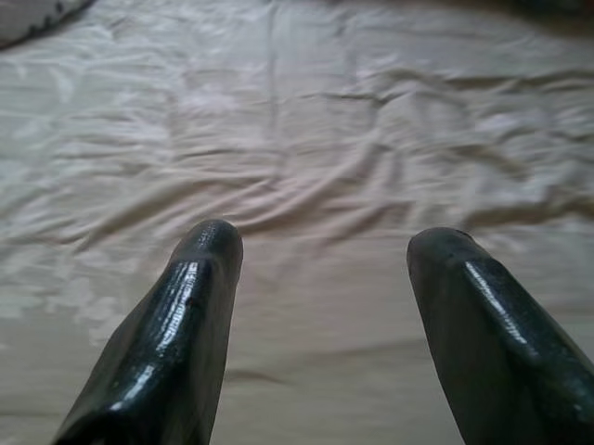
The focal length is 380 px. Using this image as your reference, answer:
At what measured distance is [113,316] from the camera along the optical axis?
28.6 centimetres

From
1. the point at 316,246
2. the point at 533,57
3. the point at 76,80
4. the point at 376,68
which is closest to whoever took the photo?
the point at 316,246

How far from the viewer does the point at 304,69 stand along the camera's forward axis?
0.604 meters

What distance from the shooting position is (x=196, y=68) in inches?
23.05

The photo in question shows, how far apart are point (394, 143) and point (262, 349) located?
1.047ft

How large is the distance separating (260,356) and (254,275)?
7.2 cm

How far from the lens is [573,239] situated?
0.378 m

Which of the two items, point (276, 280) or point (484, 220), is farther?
point (484, 220)

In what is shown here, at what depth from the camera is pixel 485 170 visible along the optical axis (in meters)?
0.448

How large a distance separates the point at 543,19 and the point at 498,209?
722 millimetres

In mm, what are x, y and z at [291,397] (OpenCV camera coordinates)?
(-3, 119, 255)

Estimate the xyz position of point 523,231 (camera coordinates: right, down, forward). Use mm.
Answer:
(236, 8, 381)

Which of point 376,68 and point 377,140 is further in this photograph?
point 376,68

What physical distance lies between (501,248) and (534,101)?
36.3 centimetres

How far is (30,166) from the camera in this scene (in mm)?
398

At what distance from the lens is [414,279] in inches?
3.94

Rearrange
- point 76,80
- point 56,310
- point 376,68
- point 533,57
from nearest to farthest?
point 56,310 → point 76,80 → point 376,68 → point 533,57

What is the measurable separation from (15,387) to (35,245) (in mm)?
127

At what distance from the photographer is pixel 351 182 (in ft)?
1.367

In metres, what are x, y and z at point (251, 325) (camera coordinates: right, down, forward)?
(-0.034, 0.080, 0.289)

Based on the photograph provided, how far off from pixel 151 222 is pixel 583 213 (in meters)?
0.458

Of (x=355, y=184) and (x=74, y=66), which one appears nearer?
(x=355, y=184)

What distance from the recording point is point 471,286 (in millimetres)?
70
